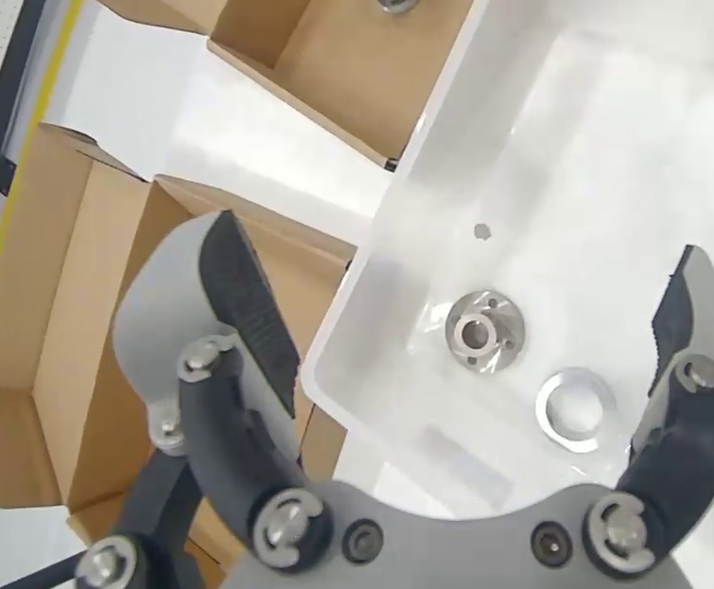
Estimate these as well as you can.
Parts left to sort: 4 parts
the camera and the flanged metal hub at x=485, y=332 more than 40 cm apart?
no

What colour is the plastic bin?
The plastic bin is white.

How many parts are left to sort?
There are 4 parts left to sort.

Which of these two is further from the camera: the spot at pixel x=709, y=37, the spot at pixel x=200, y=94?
the spot at pixel x=200, y=94

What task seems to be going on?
The gripper seems to be picking metal parts from a bin, perhaps to sort them into boxes.

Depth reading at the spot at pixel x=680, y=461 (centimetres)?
6.8 cm

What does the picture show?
A two-fingered gripper is held open over a white plastic bin containing a round metal part with a central hole and a metal ring, with open cardboard boxes beside it.

